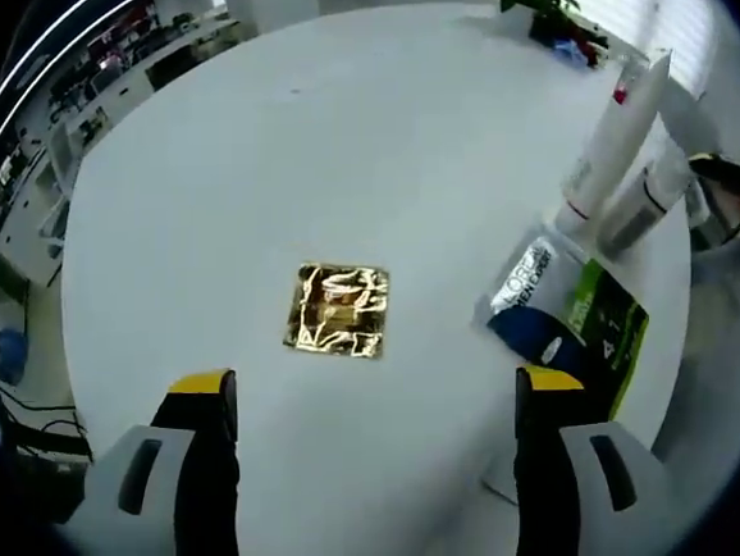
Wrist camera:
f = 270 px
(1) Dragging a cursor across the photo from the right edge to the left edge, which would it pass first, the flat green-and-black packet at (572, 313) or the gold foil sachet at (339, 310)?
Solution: the flat green-and-black packet
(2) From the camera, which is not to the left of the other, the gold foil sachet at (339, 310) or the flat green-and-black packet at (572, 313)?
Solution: the flat green-and-black packet
